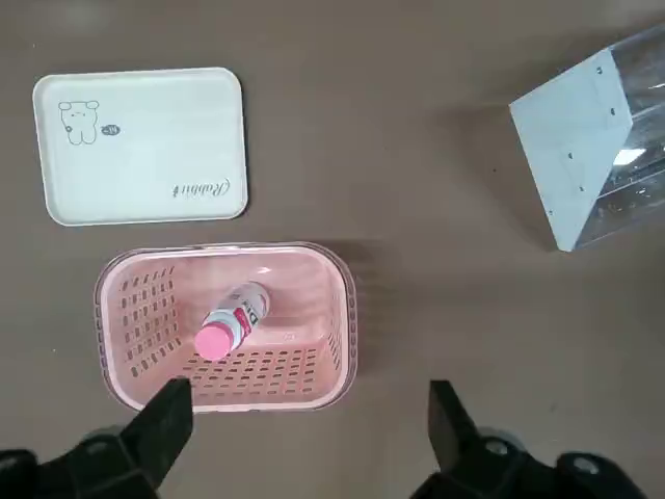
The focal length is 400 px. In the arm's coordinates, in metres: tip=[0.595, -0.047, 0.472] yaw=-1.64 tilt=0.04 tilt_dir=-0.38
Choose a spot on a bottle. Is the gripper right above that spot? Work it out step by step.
Bottle: at (239, 312)
Spot straight below the gripper: (328, 275)
Offset right in the picture ≈ -0.107 m
Offset up in the picture ≈ -0.047 m
Picture right, in the arm's axes = (cos(yaw), sin(yaw)) = (cos(-1.64), sin(-1.64)) = (-0.069, -0.998)
Picture up, in the arm's axes = (-sin(yaw), cos(yaw)) = (0.998, -0.069)
Move = offset right * picture right + offset up * picture up = -0.107 * (-0.069, -0.998) + (-0.047) * (0.998, -0.069) = (-0.040, 0.110) m
Goal = tip + move = (0.595, -0.047) + (-0.040, 0.110) = (0.555, 0.063) m
Length of the move = sqrt((-0.040)^2 + 0.110^2) = 0.117 m
Lined up (within 0.02 m)? 0.117 >= 0.02, so no
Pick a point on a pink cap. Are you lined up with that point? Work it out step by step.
Pink cap: at (213, 342)
Spot straight below the gripper: (328, 275)
Offset right in the picture ≈ -0.124 m
Offset up in the picture ≈ -0.068 m
Picture right, in the arm's axes = (cos(yaw), sin(yaw)) = (cos(-1.64), sin(-1.64)) = (-0.069, -0.998)
Picture up, in the arm's axes = (-sin(yaw), cos(yaw)) = (0.998, -0.069)
Move = offset right * picture right + offset up * picture up = -0.124 * (-0.069, -0.998) + (-0.068) * (0.998, -0.069) = (-0.059, 0.128) m
Goal = tip + move = (0.595, -0.047) + (-0.059, 0.128) = (0.536, 0.081) m
Length of the move = sqrt((-0.059)^2 + 0.128^2) = 0.141 m
Lined up (within 0.02 m)? 0.141 >= 0.02, so no
